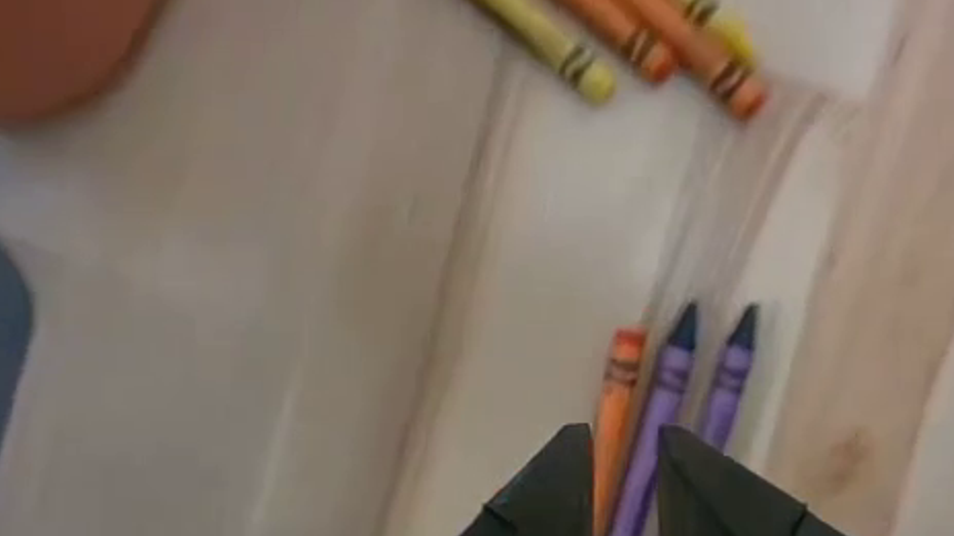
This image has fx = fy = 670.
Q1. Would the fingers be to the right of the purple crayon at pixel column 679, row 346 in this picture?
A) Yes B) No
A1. B) No

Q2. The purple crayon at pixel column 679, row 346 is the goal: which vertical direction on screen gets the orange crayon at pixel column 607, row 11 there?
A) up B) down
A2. B) down

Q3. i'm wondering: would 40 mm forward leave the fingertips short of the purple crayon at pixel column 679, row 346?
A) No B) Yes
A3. B) Yes

